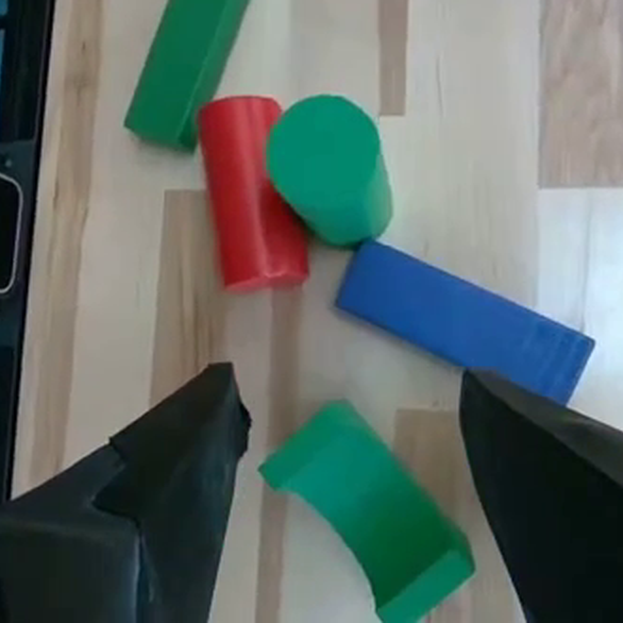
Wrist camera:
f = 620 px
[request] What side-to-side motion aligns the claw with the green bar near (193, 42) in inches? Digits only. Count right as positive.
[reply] -1.8
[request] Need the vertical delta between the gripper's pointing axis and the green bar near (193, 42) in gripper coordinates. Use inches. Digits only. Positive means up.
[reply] +2.4
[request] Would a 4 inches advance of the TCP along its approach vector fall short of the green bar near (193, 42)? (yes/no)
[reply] yes
